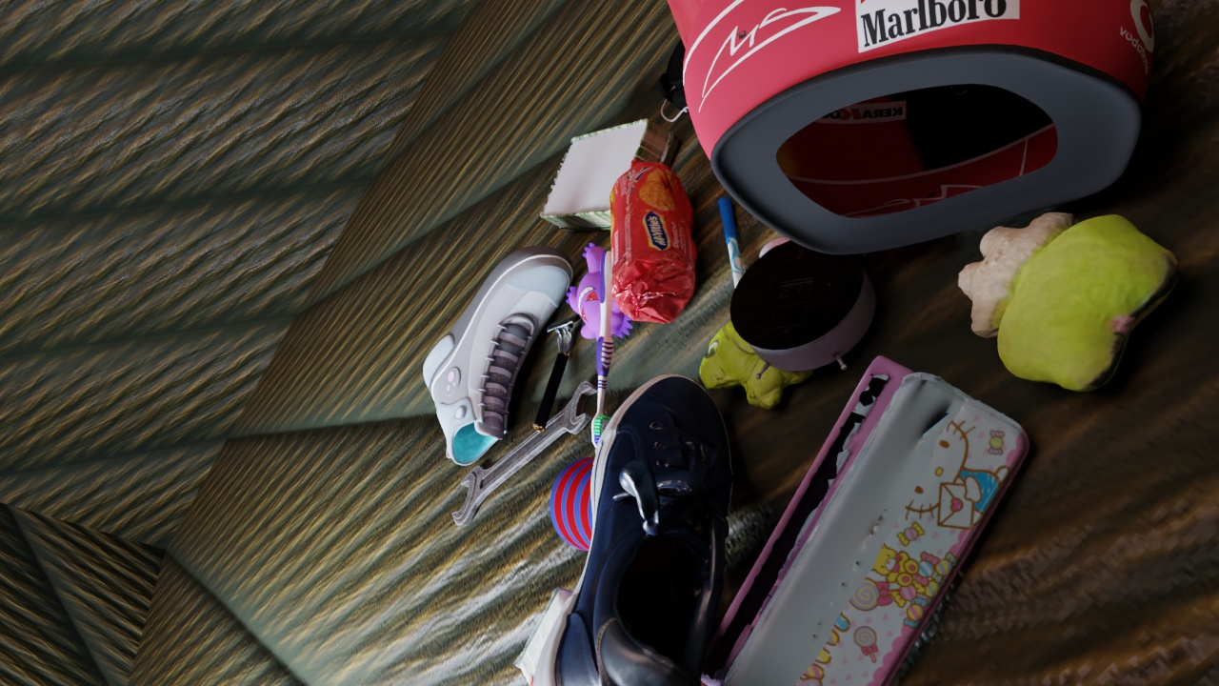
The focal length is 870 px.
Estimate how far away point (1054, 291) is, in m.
0.430
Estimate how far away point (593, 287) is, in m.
0.836
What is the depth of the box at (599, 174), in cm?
100.8
